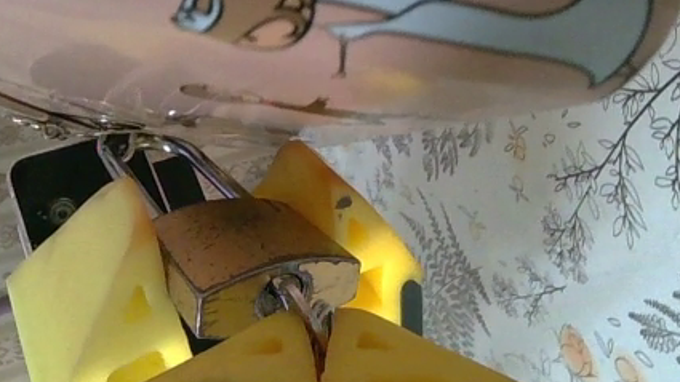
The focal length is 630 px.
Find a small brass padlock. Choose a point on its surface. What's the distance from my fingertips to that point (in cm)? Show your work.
Where the fingertips would meet: pixel (318, 345), depth ≈ 9.3 cm
Small brass padlock: pixel (250, 261), depth ≈ 9.7 cm
Ahead = object depth - fingertip depth = 9.7 - 9.3 = 0.4 cm
Right of the fingertips ≈ -1.0 cm
Down from the fingertips ≈ -1.2 cm
Straight-line distance = sqrt(ahead^2 + right^2 + down^2) = sqrt(0.4^2 + (-1.0)^2 + (-1.2)^2) = 1.6 cm
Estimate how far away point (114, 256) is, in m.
0.099
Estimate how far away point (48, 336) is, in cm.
10.2
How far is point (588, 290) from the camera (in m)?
0.188
